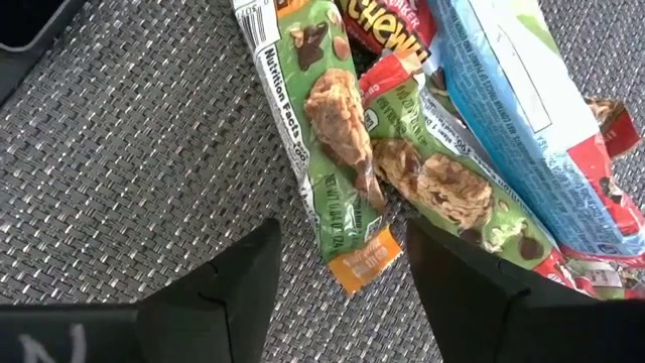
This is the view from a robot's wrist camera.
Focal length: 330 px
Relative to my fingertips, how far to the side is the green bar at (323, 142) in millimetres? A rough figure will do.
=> 10 to the left
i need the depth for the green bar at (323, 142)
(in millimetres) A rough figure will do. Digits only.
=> 93
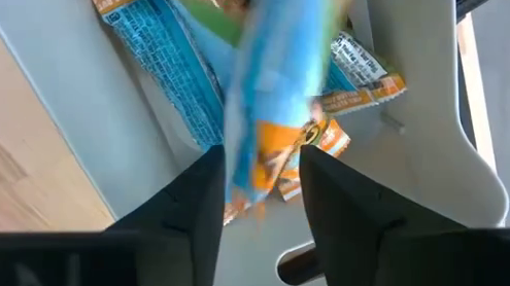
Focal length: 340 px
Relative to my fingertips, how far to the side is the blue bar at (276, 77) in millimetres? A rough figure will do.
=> 3 to the right
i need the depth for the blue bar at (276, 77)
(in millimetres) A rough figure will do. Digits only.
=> 117
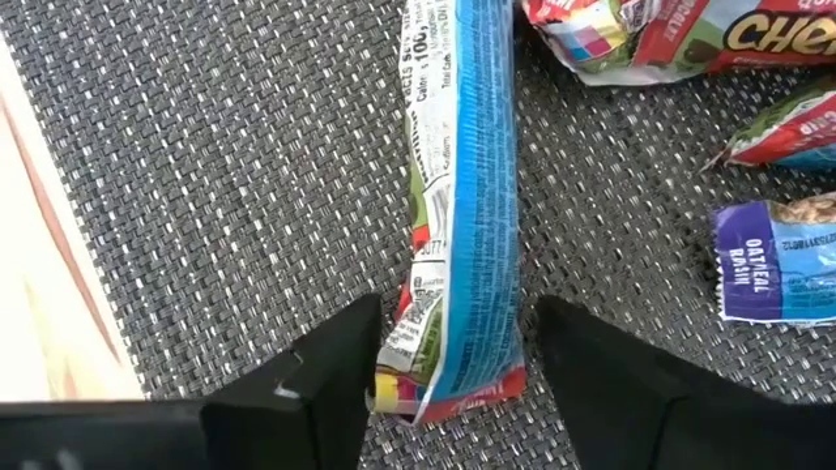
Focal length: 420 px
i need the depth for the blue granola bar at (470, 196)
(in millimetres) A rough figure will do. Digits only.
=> 87
